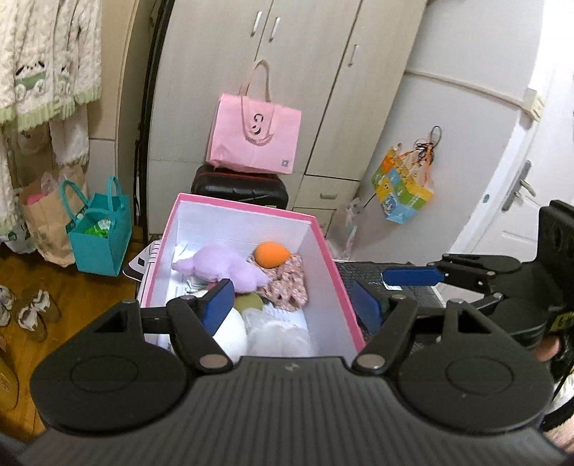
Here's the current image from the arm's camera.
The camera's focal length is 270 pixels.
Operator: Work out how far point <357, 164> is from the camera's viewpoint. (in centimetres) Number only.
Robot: 132
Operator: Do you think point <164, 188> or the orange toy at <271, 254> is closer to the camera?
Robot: orange toy at <271, 254>
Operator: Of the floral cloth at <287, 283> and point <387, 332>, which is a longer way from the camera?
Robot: floral cloth at <287, 283>
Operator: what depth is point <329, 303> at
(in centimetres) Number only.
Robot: 31
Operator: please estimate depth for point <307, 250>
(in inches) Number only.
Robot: 16
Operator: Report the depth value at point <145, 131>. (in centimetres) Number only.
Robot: 90
